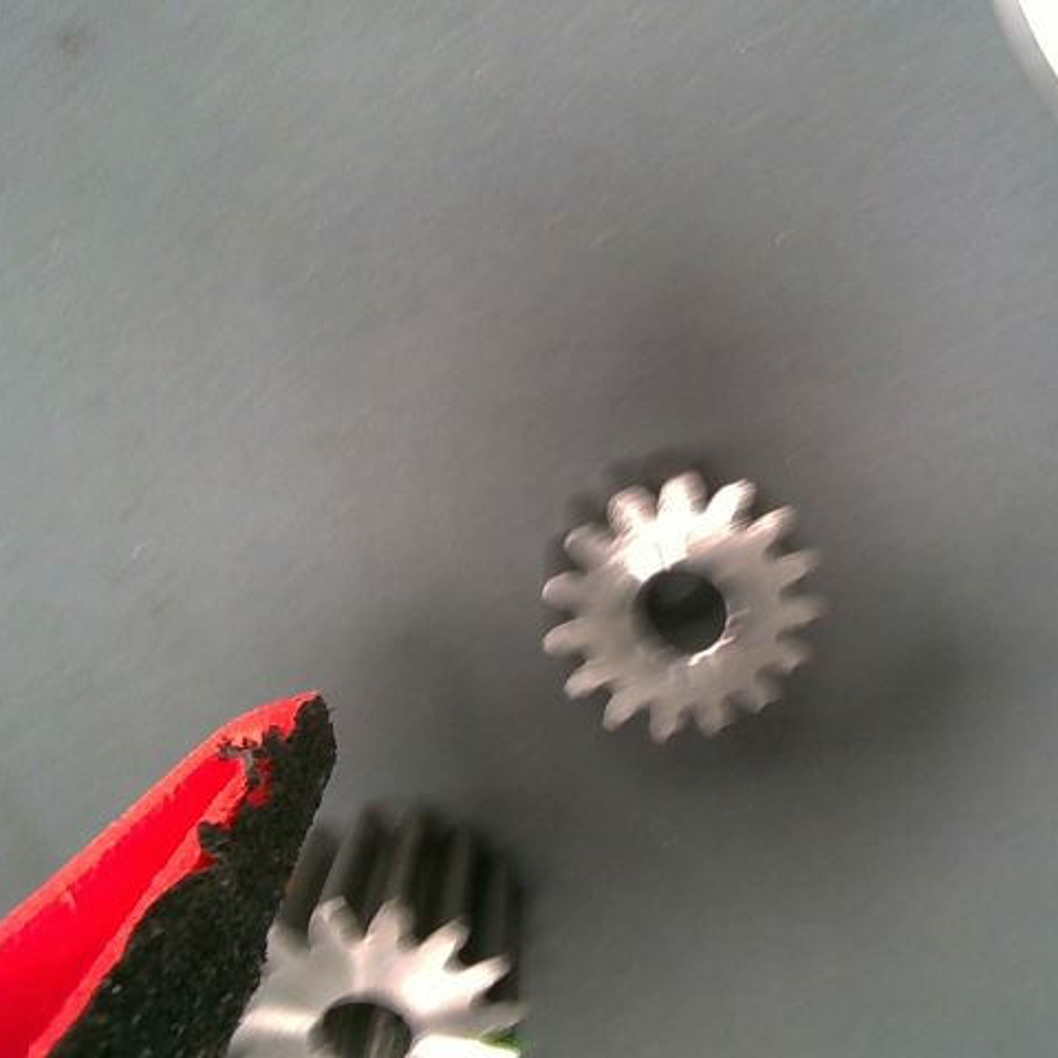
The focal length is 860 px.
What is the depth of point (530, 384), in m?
0.145
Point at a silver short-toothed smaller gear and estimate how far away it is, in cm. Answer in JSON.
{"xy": [688, 552], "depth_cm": 13.0}
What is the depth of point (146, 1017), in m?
0.064
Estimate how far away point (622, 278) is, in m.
0.142
